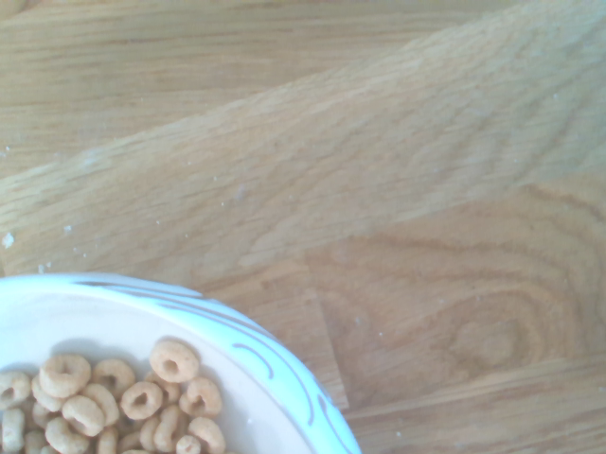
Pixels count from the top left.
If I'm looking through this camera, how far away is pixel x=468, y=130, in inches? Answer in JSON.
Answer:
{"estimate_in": 6.7}
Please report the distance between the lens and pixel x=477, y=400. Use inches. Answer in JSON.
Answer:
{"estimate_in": 6.6}
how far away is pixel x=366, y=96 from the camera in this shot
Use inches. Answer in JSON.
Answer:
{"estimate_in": 6.9}
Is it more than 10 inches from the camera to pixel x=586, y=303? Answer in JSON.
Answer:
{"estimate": false}
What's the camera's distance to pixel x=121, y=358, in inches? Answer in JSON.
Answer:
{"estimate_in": 6.7}
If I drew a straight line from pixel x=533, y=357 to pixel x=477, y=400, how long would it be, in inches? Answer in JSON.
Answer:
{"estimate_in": 0.8}
